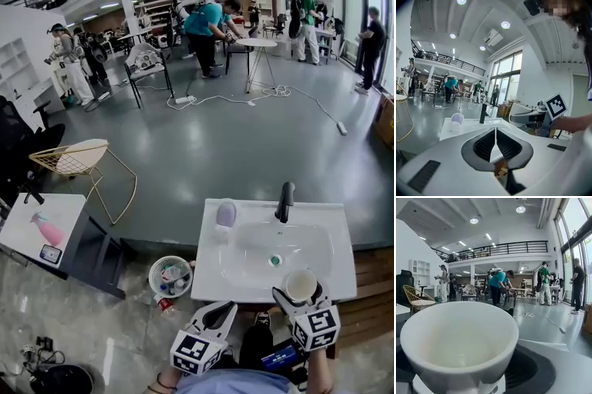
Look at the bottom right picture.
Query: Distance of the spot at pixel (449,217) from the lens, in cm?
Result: 470.9 centimetres.
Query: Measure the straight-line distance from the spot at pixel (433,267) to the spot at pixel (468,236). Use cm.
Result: 412.3 centimetres.
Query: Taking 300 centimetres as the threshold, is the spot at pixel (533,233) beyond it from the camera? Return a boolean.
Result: True
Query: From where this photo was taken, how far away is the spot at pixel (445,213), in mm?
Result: 4153 millimetres.
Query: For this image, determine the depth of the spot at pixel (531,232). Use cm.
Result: 534.5 centimetres.
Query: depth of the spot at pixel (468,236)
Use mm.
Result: 6088 millimetres.
